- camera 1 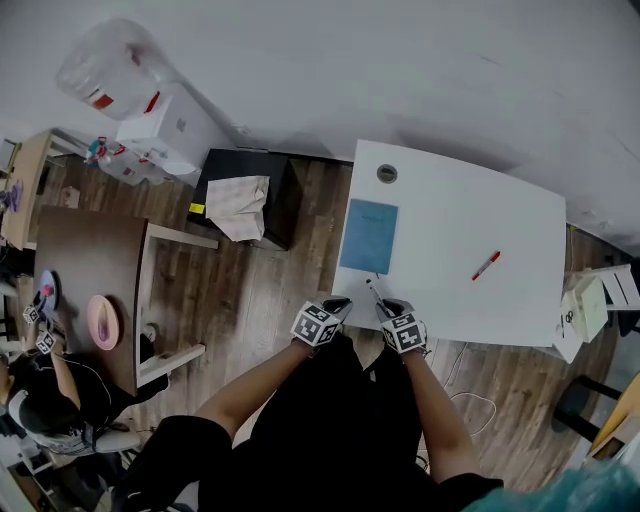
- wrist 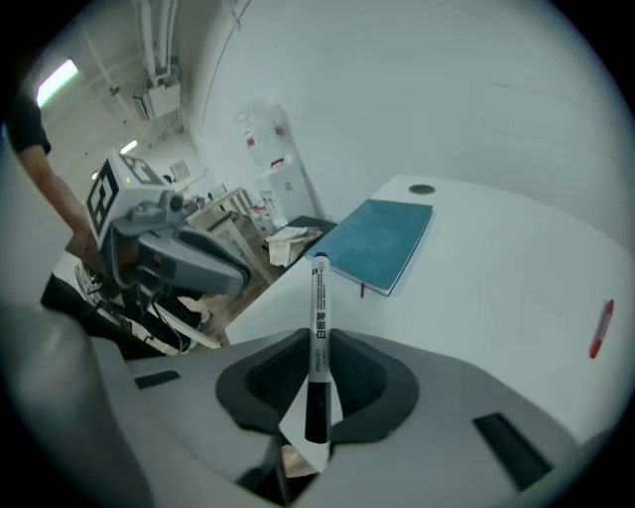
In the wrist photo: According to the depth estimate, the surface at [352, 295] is 18.0 cm from the camera.
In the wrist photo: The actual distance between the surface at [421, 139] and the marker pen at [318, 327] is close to 73.1 cm.
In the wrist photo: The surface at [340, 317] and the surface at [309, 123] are 104.0 cm apart.
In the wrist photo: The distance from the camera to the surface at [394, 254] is 19.1 cm.
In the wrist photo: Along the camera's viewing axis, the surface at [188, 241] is 14.1 cm out.
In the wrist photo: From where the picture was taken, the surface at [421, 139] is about 43.6 cm away.
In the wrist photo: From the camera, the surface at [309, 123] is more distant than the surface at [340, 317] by 57.0 cm.
